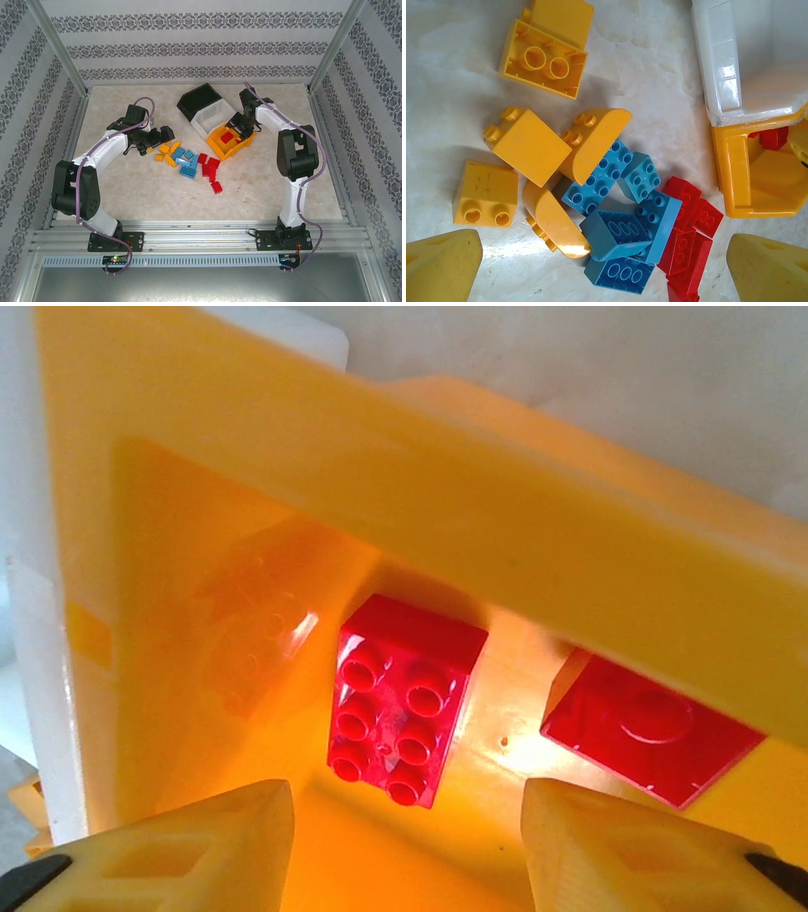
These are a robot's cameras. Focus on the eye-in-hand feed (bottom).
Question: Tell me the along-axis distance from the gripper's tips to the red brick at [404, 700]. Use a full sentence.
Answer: The forward offset of the red brick at [404, 700] from the gripper's fingertips along the gripper's axis is 28 mm.

